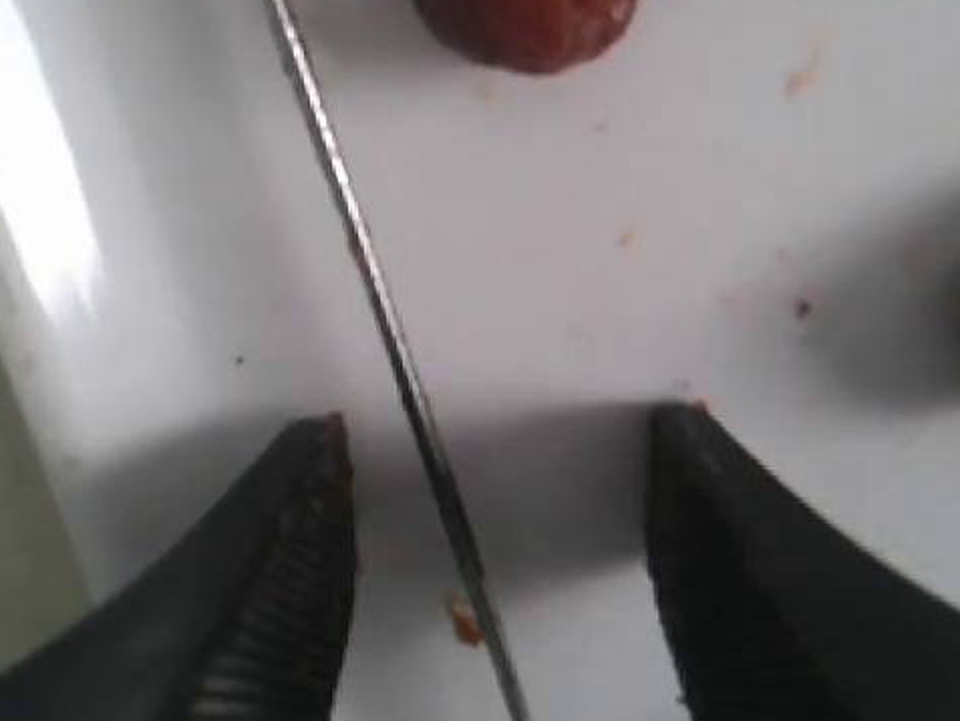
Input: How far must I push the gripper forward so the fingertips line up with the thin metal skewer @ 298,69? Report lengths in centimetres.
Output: It's 0.9 cm.
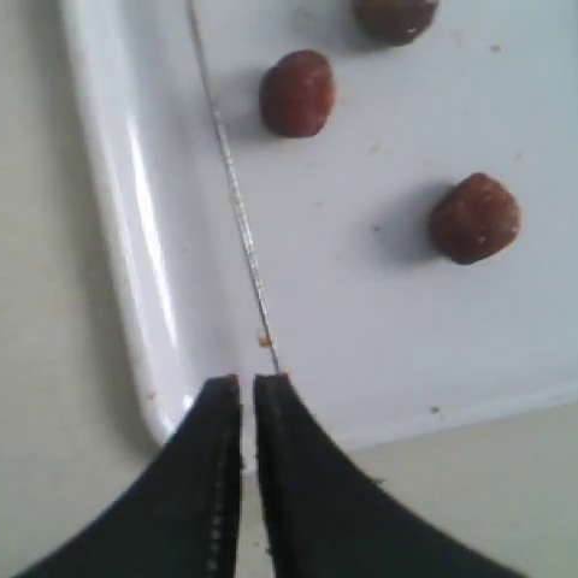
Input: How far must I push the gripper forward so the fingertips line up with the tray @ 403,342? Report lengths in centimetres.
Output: It's 9.2 cm.
